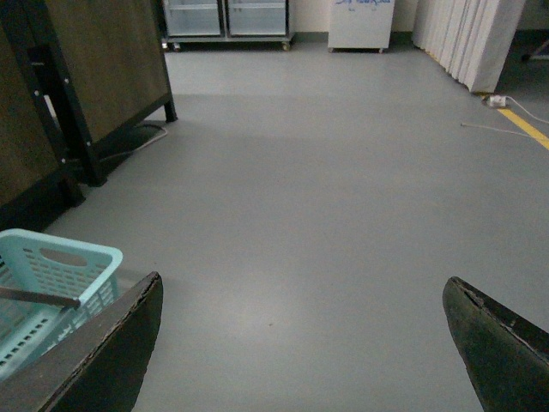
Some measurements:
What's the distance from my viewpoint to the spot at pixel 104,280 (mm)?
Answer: 569 millimetres
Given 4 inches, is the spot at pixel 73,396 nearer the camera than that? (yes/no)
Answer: yes
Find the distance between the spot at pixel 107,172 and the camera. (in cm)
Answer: 132.9 centimetres
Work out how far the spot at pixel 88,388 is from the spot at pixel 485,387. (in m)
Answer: 0.090 metres
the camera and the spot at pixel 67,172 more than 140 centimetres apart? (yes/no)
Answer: no
